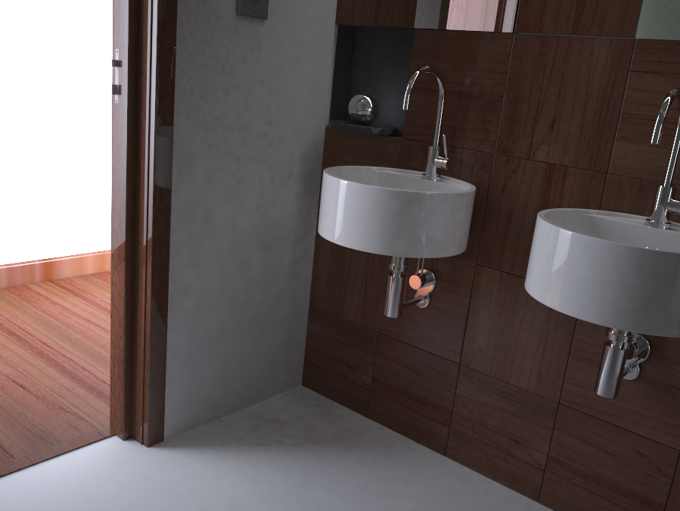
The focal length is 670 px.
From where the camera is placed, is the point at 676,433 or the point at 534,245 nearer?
the point at 534,245

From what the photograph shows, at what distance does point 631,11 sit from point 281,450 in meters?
1.53

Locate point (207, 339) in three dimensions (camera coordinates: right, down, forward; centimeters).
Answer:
(-41, 26, 207)

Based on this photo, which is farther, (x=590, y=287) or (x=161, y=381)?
(x=161, y=381)

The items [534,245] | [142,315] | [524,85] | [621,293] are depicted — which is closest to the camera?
[621,293]

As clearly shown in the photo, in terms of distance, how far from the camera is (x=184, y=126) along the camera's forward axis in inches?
71.6

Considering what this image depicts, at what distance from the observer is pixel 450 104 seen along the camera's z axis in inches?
75.9

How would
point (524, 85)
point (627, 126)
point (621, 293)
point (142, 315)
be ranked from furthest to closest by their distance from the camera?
point (142, 315) > point (524, 85) > point (627, 126) > point (621, 293)

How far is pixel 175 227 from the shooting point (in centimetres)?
188

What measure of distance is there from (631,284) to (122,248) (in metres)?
1.31

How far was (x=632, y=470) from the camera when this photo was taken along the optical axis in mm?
1720

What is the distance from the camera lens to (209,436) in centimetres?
209

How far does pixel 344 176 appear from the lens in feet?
6.39

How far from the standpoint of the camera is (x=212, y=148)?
6.26 ft

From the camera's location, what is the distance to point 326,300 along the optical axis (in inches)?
92.5

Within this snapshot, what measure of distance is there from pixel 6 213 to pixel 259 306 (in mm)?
1589

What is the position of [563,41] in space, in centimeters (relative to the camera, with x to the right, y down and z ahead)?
(56, -54, 169)

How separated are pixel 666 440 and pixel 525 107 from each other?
0.92 m

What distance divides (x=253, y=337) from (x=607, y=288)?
1252 mm

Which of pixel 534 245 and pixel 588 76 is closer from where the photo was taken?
pixel 534 245

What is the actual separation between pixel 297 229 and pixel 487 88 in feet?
2.57

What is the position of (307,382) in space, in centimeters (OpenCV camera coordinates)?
(-12, 47, 247)

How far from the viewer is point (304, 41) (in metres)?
2.08
